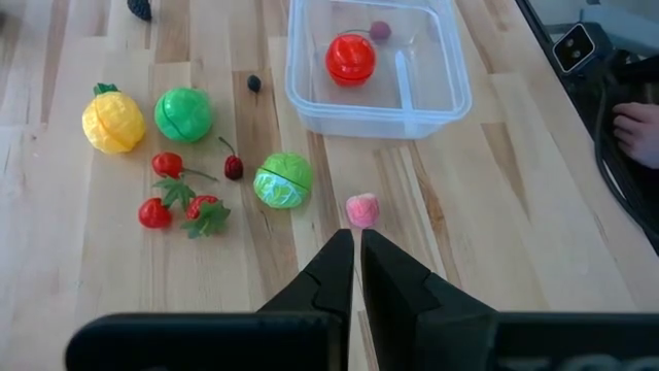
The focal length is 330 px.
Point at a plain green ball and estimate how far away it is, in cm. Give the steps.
Position in the image: (183, 112)
Edge pixels: (183, 88), (183, 141)
Size in the image = 141 - 88 = 53 px
True size ~ 4.9 cm
Depth = focal length * true size / size in the image = 330 * 4.9 / 53 = 30.5 cm
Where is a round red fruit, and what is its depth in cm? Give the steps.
Position in the image: (154, 215)
Edge pixels: (154, 198), (154, 228)
Size in the image = 228 - 198 = 30 px
True size ~ 2.6 cm
Depth = focal length * true size / size in the image = 330 * 2.6 / 30 = 28.6 cm
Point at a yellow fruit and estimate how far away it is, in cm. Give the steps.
Position in the image: (113, 119)
Edge pixels: (101, 151), (126, 96)
Size in the image = sqrt((126 - 101)**2 + (151 - 96)**2) = 60 px
True size ~ 5.4 cm
Depth = focal length * true size / size in the image = 330 * 5.4 / 60 = 29.7 cm
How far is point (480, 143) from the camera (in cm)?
37.1
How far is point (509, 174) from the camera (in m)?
0.359
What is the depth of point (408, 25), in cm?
38.4
